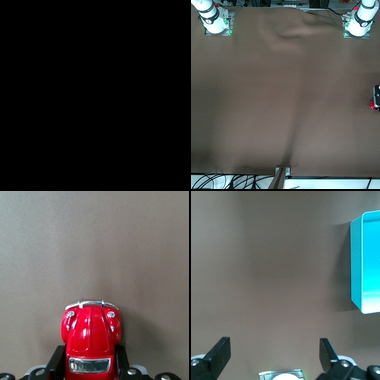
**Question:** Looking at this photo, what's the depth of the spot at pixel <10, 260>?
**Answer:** about 16.0 cm

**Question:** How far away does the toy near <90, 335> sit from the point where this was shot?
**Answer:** about 13.2 cm

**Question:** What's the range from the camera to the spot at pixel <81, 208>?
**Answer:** about 15.3 cm

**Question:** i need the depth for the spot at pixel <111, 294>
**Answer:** about 15.8 cm

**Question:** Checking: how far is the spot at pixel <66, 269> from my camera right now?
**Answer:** about 15.8 cm

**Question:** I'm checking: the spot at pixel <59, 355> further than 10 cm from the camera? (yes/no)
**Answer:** yes

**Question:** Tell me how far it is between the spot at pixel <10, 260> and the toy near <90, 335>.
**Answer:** about 9.2 cm

